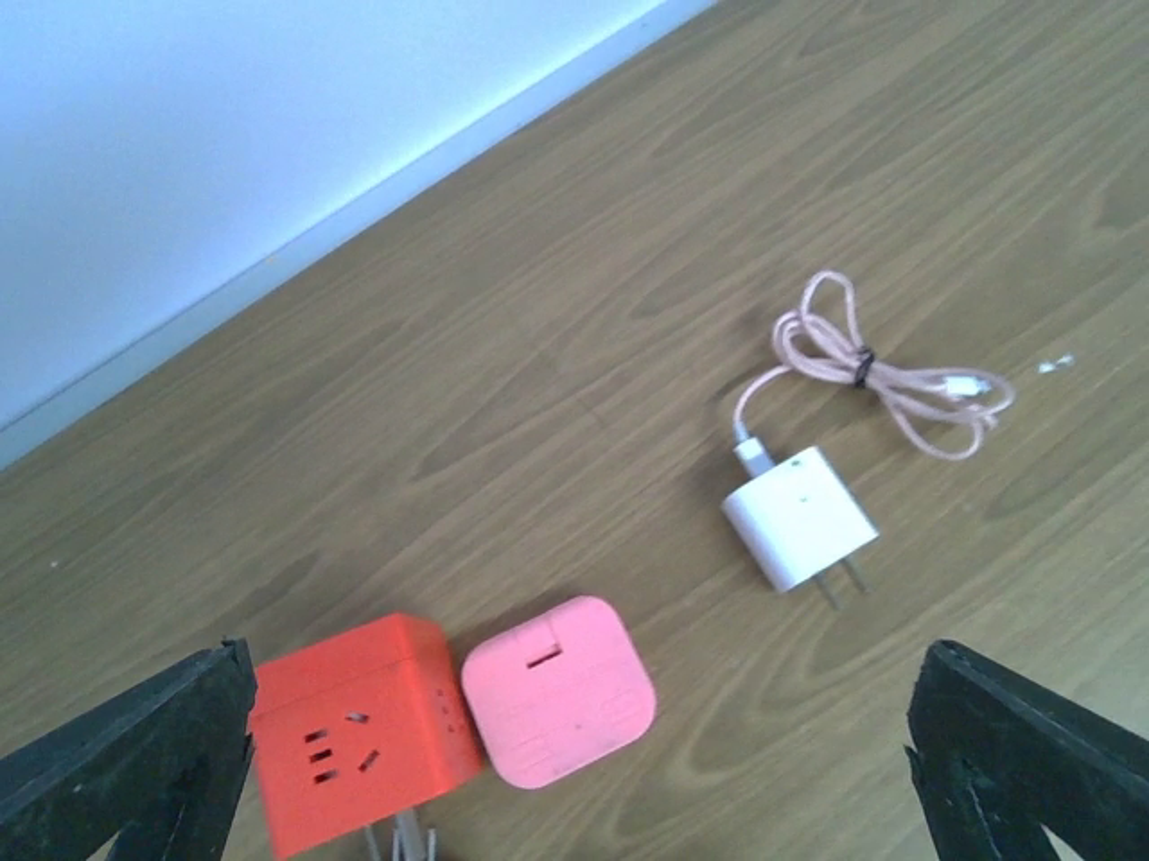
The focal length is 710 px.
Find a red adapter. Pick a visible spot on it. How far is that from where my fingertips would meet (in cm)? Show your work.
Where the fingertips would meet: at (577, 690), depth ≈ 9.5 cm
Red adapter: at (361, 727), depth ≈ 22.1 cm
Ahead = object depth - fingertip depth = 22.1 - 9.5 = 12.6 cm
Right of the fingertips ≈ -6.7 cm
Down from the fingertips ≈ 5.7 cm
Distance = sqrt(ahead^2 + right^2 + down^2) = sqrt(12.6^2 + (-6.7)^2 + 5.7^2) = 15.4 cm
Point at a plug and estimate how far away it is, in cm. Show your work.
Pixel: (799, 521)
Edges: (751, 550), (845, 488)
Apparent size = sqrt((845 - 751)^2 + (550 - 488)^2) = 113 px
Physical size ≈ 4.3 cm
Distance = focal length * physical size / apparent size = 710 * 4.3 / 113 = 27.0 cm
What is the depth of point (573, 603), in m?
0.275
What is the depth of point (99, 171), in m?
0.259
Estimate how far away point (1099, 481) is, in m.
0.288
